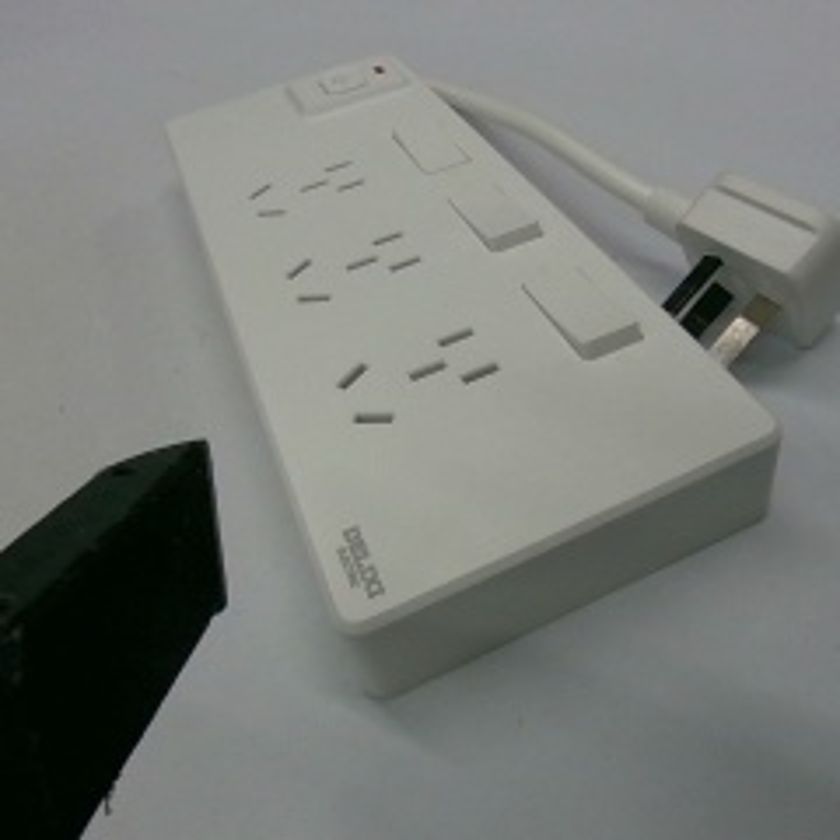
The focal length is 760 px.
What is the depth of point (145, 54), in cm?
37.2
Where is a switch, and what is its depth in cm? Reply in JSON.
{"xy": [596, 323], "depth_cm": 15.5}
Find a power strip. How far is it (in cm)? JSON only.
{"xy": [523, 446], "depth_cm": 13.9}
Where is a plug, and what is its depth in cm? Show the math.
Location: (775, 239)
Endpoints: (710, 186), (835, 314)
Apparent span = sqrt((835 - 710)^2 + (314 - 186)^2) = 179 px
Physical span: about 4.0 cm
Depth = focal length * physical span / apparent span = 760 * 4.0 / 179 = 17.0 cm
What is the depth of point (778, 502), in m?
0.154
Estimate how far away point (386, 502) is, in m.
0.134
